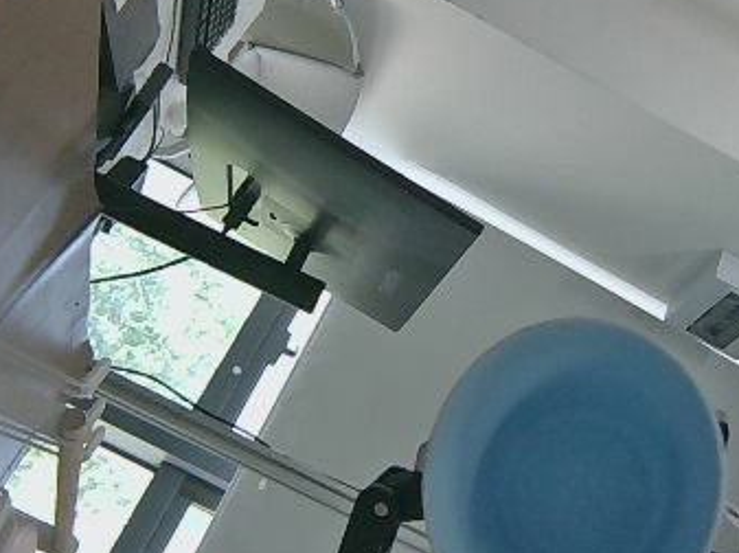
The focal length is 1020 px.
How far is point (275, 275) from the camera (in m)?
1.157
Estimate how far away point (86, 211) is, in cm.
98.1
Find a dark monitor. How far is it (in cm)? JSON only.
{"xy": [325, 209], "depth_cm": 108.2}
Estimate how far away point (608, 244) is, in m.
2.799
